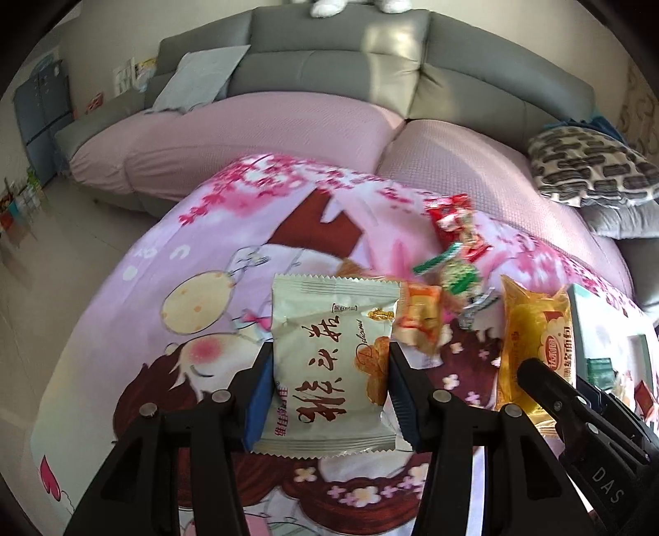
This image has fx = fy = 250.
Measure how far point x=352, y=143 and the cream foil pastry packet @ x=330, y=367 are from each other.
approx. 49 centimetres
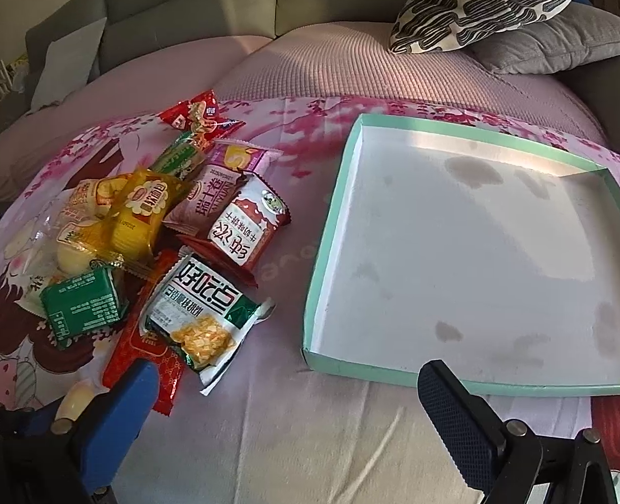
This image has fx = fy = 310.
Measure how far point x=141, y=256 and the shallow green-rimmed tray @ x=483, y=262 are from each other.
approx. 24 centimetres
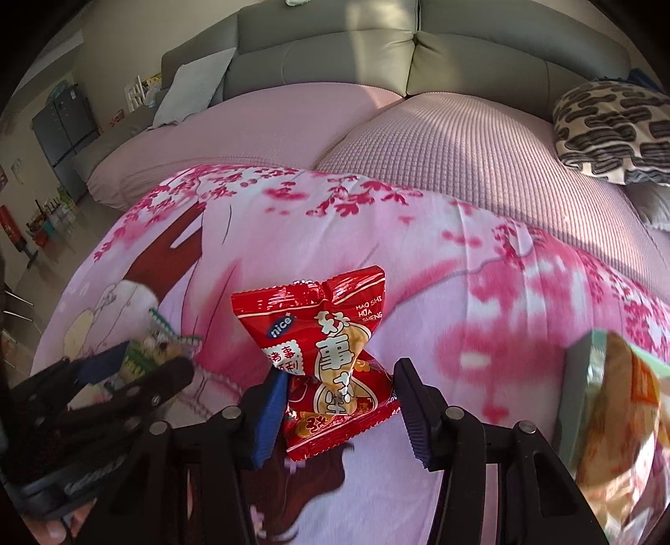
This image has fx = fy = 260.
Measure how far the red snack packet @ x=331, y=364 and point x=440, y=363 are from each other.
approx. 7 centimetres
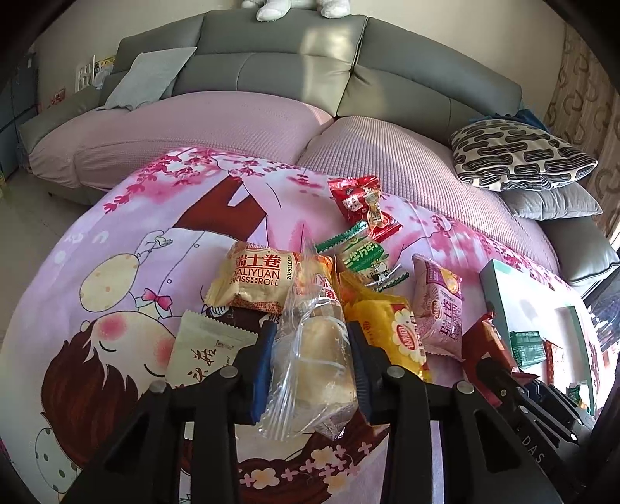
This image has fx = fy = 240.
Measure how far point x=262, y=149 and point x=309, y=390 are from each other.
approx. 43 centimetres
